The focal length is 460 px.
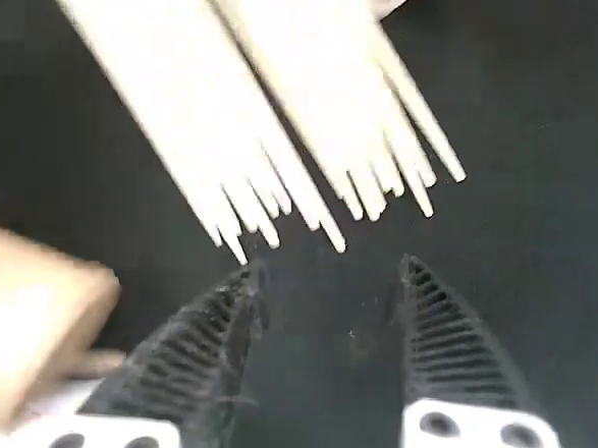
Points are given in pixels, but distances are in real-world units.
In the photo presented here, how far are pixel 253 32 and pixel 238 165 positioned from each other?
6.8 centimetres

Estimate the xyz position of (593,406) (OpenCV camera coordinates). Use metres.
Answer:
(0.196, 0.121, 0.310)

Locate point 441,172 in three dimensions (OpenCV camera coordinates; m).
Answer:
(0.082, -0.030, 0.266)

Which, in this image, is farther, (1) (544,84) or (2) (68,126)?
(1) (544,84)

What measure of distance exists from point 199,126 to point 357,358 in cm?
15.7

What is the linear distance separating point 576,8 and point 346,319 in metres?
0.230

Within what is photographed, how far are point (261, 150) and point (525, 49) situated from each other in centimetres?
16.7

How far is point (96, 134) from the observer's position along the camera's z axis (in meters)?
0.224

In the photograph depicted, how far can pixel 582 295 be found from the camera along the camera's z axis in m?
0.297

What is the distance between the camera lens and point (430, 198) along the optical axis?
0.267m

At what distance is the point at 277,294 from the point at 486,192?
5.38 inches

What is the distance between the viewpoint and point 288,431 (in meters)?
0.266

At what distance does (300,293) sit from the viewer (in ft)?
0.843

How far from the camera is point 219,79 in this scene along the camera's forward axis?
233 millimetres

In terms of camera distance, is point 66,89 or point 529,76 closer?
point 66,89

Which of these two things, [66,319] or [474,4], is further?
[474,4]

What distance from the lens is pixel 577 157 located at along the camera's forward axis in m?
0.285

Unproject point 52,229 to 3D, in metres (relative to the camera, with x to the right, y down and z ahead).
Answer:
(-0.120, 0.003, 0.224)

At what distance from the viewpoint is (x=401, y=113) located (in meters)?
0.256

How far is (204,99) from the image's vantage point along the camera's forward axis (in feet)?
0.763

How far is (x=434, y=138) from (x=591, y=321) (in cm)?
16.2
